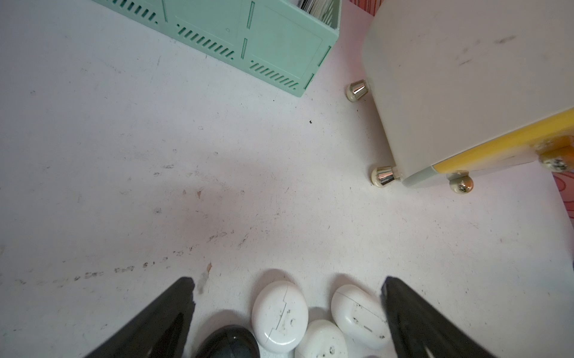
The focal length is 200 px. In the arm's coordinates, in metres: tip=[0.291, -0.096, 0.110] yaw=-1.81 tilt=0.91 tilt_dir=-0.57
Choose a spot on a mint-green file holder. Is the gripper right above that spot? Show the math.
Mint-green file holder: pixel (264, 36)
Going straight down, the gripper lands at: (246, 276)
Offset right in the image ≈ -0.010 m (measured in the arm's xy plane; from this camera angle, the point appears right of the landing spot)
Offset up in the image ≈ 0.210 m
Image right, in the arm's axes = (cos(yaw), sin(yaw)) = (cos(-1.81), sin(-1.81)) = (-0.237, -0.972)
Image up, in the arm's axes = (-sin(yaw), cos(yaw)) = (0.972, -0.237)
Move = offset right * image right + offset up * image up = -0.010 * (-0.237, -0.972) + 0.210 * (0.972, -0.237) = (0.206, -0.040) m
Target = tip + move = (0.291, -0.096) + (0.206, -0.040) = (0.497, -0.136) m
Distance to move = sqrt(0.206^2 + (-0.040)^2) = 0.210 m
Lined up (within 0.02 m)? 0.210 >= 0.02, so no
